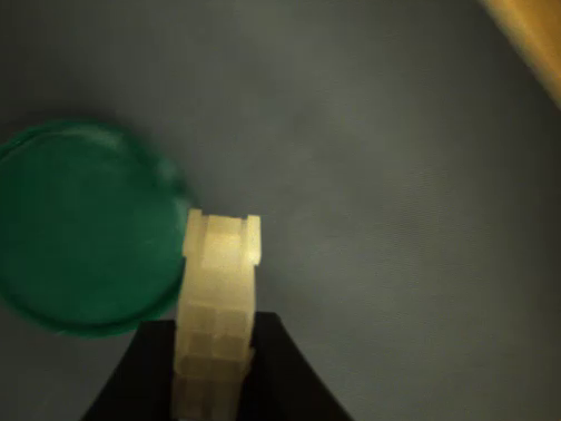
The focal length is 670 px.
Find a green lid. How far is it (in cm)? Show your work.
Location: (77, 211)
Edges: (64, 330), (87, 121)
Size in the image = √((87 - 64)² + (330 - 121)²) = 210 px
Actual size ≈ 7.3 cm
Distance from the camera = focal length × actual size / size in the image = 670 × 7.3 / 210 = 23.3 cm
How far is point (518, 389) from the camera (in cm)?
25.7
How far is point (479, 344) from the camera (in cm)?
24.9
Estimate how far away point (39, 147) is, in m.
0.213
